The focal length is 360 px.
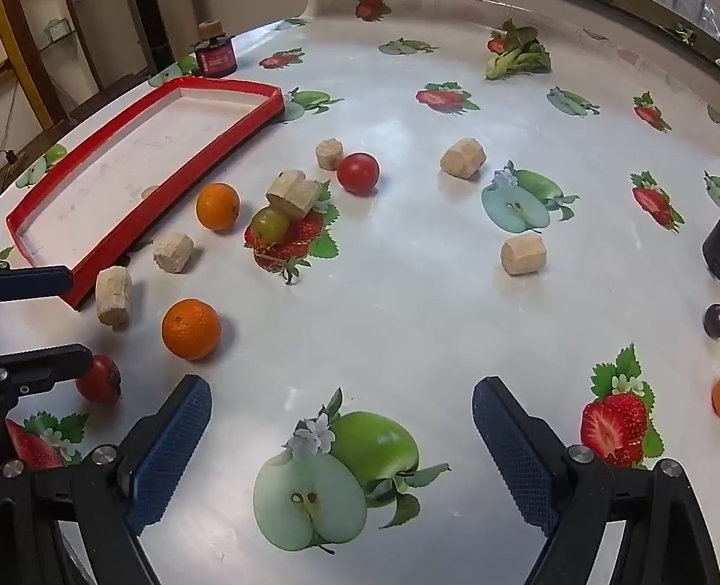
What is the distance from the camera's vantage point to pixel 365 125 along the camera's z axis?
0.337 m

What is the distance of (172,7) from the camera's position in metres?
1.313

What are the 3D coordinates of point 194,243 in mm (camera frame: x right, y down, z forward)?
(-128, -37, 258)

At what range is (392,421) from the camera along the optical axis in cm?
18.7

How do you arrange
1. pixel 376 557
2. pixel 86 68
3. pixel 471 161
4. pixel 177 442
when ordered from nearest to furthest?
pixel 177 442 < pixel 376 557 < pixel 471 161 < pixel 86 68

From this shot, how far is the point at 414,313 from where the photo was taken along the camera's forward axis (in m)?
0.223

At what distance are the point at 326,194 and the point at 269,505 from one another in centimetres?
22.6

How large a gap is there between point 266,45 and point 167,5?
5.239ft

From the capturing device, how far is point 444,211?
0.884 ft

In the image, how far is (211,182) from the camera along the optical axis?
0.299m

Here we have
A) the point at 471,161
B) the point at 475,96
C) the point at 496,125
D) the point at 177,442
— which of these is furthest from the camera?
the point at 475,96

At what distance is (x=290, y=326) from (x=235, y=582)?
0.515 ft

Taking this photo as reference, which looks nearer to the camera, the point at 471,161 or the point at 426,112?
the point at 471,161

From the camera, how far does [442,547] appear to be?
0.148 m

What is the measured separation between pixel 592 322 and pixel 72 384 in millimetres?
367

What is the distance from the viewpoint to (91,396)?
171 mm

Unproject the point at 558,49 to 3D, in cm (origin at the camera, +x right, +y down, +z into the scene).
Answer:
(33.3, -39.1, 42.7)

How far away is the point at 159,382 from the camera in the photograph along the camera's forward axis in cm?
19.8

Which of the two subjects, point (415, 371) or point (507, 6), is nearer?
point (415, 371)

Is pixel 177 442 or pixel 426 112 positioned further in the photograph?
pixel 426 112

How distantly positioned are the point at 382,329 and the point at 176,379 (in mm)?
132

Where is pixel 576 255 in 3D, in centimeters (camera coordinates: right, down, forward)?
(16.9, -2.7, 24.5)

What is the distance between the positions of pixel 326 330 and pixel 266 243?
77 millimetres
